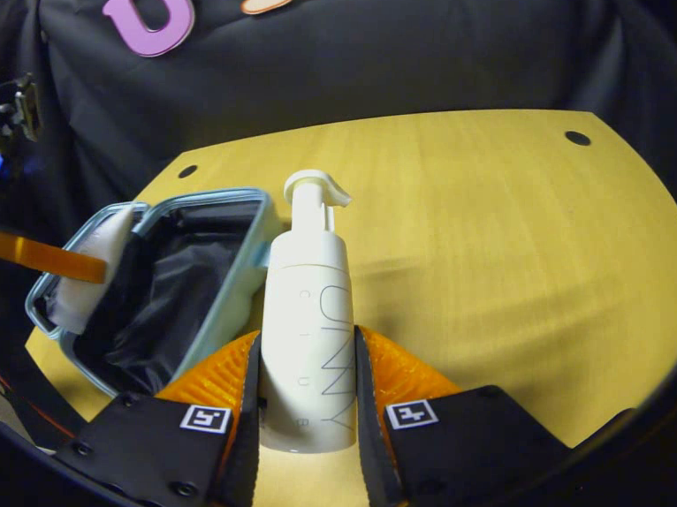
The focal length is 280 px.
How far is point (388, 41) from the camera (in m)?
0.492
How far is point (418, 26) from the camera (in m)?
0.446
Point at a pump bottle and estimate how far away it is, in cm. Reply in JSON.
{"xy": [308, 329], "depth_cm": 11.1}
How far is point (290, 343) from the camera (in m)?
0.107
